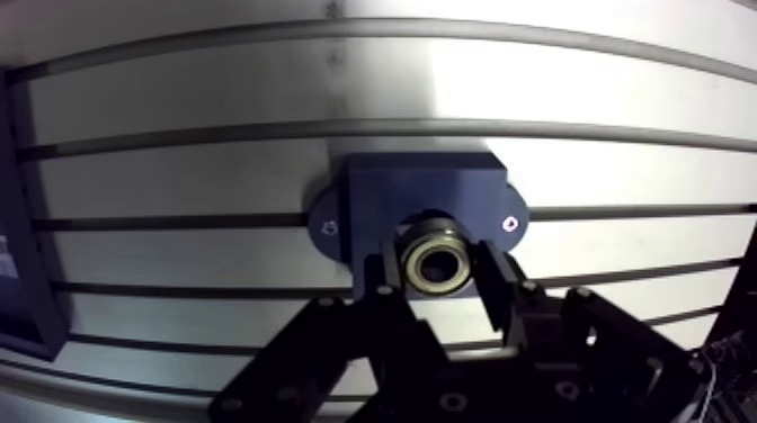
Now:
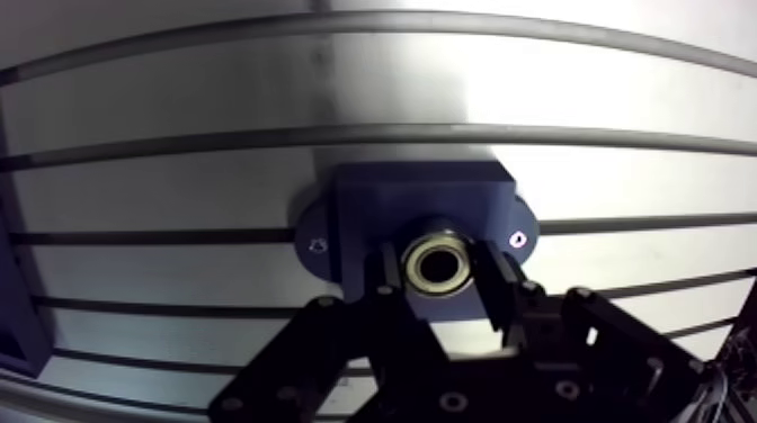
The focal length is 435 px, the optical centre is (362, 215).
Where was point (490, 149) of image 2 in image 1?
[484, 141]
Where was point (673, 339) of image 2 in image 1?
[658, 326]
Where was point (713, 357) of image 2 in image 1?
[699, 346]
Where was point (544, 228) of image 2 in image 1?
[534, 215]
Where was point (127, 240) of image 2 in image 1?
[149, 225]
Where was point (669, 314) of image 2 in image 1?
[653, 301]
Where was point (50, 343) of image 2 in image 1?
[66, 328]
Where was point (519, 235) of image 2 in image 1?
[511, 220]
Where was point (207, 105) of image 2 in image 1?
[231, 99]
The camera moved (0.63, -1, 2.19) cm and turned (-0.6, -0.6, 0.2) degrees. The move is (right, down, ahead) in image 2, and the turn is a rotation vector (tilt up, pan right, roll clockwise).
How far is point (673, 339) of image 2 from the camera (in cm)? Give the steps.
Match in image 1: (658, 326)
Lens distortion: too large to triangulate
Depth by eye ≈ 26.3 cm
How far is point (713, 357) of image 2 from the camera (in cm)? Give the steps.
Match in image 1: (699, 346)
Lens distortion: too large to triangulate
Depth by eye ≈ 27.6 cm
